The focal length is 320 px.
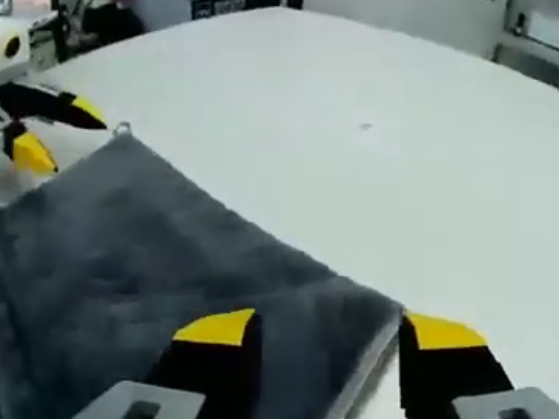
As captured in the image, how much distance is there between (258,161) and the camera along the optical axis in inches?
12.24

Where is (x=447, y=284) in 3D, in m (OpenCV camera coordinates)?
(0.117, 0.057, 0.205)

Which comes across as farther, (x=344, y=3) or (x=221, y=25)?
(x=344, y=3)

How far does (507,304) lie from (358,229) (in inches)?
5.14

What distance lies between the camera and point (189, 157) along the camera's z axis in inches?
12.45

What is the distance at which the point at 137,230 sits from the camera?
0.240 meters

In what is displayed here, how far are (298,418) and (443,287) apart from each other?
132 millimetres

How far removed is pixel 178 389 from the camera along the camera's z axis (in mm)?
74

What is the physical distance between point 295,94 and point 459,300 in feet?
1.119

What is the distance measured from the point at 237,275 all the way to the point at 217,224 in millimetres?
50

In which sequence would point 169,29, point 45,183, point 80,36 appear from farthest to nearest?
point 80,36
point 169,29
point 45,183

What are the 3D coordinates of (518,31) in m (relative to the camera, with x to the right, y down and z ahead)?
(1.469, -1.077, 1.380)

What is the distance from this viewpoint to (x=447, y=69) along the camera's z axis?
0.561 meters

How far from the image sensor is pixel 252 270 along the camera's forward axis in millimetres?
215

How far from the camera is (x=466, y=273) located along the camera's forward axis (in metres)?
0.210

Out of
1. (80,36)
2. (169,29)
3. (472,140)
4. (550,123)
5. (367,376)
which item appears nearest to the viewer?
(367,376)

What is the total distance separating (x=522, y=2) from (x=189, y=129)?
2.422 m

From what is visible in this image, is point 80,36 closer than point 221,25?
No

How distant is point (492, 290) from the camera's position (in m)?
0.196

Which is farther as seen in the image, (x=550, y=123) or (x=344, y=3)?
(x=344, y=3)

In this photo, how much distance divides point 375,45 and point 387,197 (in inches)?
21.30

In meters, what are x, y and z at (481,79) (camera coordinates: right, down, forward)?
(0.413, -0.262, 0.534)

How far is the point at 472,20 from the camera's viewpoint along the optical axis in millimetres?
1765
